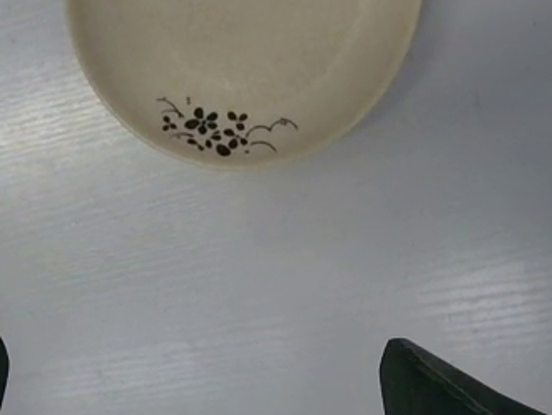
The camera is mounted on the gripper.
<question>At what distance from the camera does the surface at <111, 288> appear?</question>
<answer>Approximately 0.343 m.</answer>
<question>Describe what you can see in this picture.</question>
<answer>A cream plate with a dark floral design near its rim sits partly in view on a pale grey-white surface, with the dark tips of my gripper at the lower edges.</answer>
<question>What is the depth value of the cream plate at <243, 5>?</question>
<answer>Approximately 0.307 m.</answer>
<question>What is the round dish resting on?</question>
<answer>A pale grey-white surface.</answer>
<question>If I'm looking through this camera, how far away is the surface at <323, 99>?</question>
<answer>Approximately 0.310 m.</answer>
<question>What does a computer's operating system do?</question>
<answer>It manages the computer's hardware and lets other programs run on it.</answer>
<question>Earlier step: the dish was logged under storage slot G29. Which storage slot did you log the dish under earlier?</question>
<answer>I logged it under storage slot G29.</answer>
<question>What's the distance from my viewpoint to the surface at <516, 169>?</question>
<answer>Approximately 0.324 m.</answer>
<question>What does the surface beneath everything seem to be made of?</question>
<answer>It looks like wood or a wood-effect material with a faint grain, painted or finished pale grey-white.</answer>
